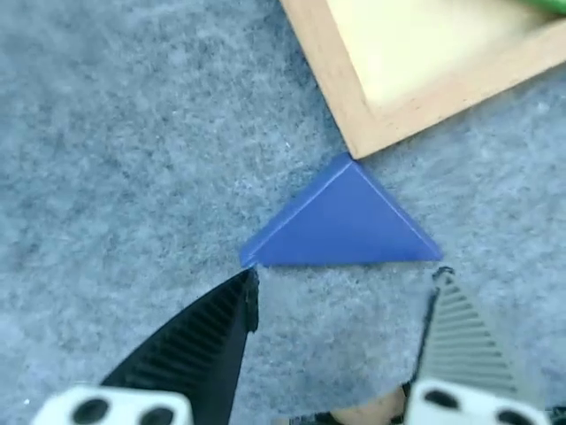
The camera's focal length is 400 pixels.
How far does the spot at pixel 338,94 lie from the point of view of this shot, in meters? 0.100 meters
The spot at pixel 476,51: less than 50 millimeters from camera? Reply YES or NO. NO
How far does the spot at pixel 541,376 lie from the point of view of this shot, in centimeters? 15.8 centimeters
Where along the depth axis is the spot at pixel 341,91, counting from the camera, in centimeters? 10.0 centimeters
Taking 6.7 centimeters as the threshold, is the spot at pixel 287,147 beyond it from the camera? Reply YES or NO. YES
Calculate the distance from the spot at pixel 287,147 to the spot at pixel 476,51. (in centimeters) 5.4 centimeters
